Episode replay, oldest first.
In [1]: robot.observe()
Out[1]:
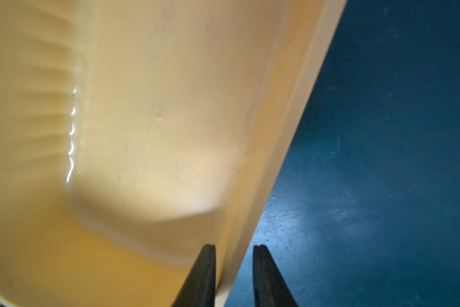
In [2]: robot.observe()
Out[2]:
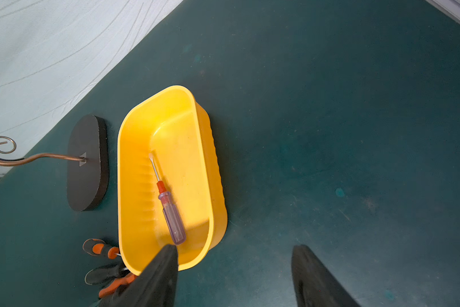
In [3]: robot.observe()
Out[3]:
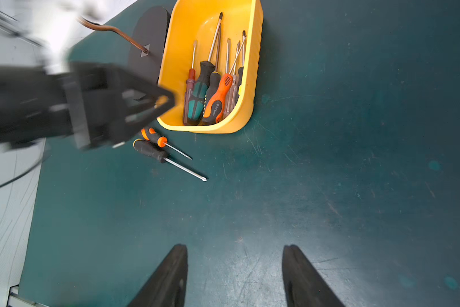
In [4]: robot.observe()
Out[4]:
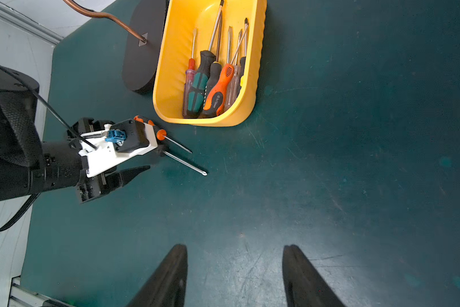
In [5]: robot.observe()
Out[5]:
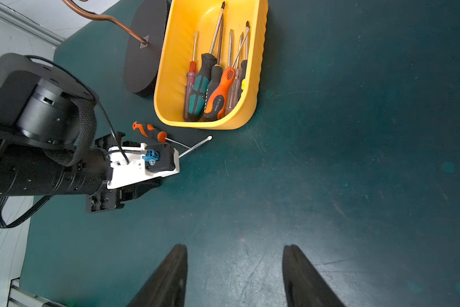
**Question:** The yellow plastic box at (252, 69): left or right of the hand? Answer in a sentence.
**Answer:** Relative to the gripper, the yellow plastic box at (252, 69) is on the right.

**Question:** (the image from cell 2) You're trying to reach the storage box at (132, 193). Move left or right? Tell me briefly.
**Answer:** The storage box at (132, 193) lies to the gripper's left.

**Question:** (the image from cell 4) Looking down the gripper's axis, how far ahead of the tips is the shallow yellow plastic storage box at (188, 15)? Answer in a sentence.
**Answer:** For the fingertips to be even with the shallow yellow plastic storage box at (188, 15), the arm must advance 36.0 cm.

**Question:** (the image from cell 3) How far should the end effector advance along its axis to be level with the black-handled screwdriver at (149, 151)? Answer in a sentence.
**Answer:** The axial distance from the jaws to the black-handled screwdriver at (149, 151) is 26.8 cm.

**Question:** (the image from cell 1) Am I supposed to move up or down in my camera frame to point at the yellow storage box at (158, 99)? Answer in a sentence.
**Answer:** For pointing at the yellow storage box at (158, 99), the required shift in the wrist image is up.

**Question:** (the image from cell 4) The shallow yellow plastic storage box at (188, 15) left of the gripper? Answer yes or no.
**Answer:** Yes

